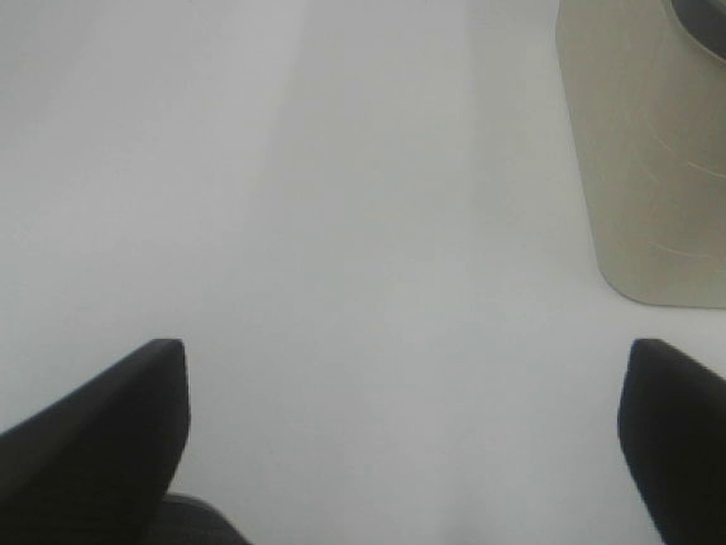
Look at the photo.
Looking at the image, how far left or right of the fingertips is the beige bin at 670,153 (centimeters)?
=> Maybe 13.4 cm right.
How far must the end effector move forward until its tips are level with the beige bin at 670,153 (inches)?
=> 7.8 in forward.
